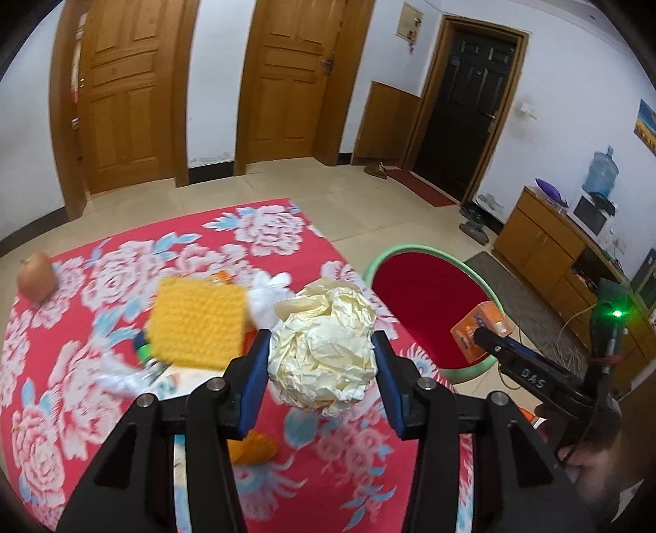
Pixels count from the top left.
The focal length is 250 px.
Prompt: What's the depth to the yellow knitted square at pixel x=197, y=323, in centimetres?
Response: 18.7 centimetres.

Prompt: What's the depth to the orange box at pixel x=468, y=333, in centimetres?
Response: 22.6 centimetres.

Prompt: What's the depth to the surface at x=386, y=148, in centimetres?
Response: 240.0 centimetres.

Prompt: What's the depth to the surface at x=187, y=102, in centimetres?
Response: 115.1 centimetres.

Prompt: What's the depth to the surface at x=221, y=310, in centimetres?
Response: 19.9 centimetres.

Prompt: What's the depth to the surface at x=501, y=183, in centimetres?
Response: 177.6 centimetres.

